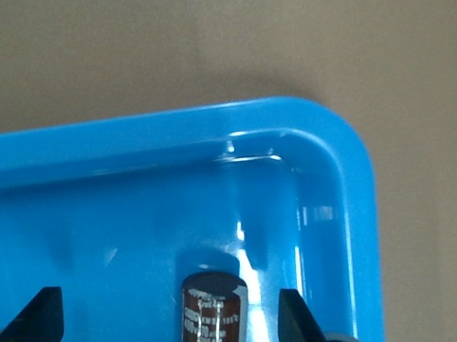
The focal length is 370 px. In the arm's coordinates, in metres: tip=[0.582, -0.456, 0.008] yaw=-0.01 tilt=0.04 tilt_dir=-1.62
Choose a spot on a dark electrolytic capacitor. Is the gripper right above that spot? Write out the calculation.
Dark electrolytic capacitor: pixel (214, 296)
Where the gripper would land: (172, 294)
Offset right in the picture ≈ 0.020 m
Offset up in the picture ≈ 0.011 m
Picture right, in the arm's axes = (cos(yaw), sin(yaw)) = (cos(-0.01), sin(-0.01)) = (1.000, -0.010)
Picture up, in the arm's axes = (-sin(yaw), cos(yaw)) = (0.010, 1.000)
Move = offset right · picture right + offset up · picture up = 0.020 · (1.000, -0.010) + 0.011 · (0.010, 1.000) = (0.020, 0.011) m
New position = tip + move = (0.582, -0.456) + (0.020, 0.011) = (0.602, -0.445) m
Distance to move = √(0.020² + 0.011²) = 0.023 m
Lined up (within 0.02 m)? 0.023 ≥ 0.02, so no
